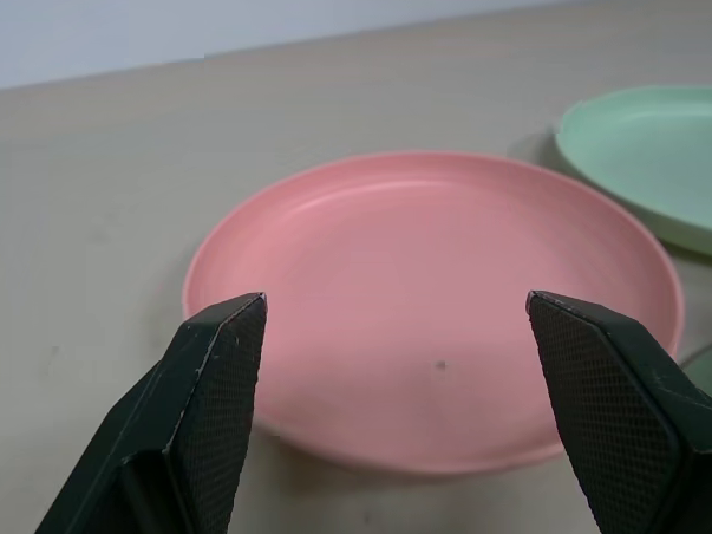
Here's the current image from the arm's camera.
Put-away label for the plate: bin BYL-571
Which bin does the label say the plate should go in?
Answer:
The plate should go in bin BYL-571.
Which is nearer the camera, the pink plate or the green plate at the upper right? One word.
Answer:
Pink
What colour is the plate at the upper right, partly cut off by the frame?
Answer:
It's a pale mint green.
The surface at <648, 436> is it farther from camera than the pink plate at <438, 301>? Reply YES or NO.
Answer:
NO
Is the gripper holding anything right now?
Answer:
No, nothing between the jaws
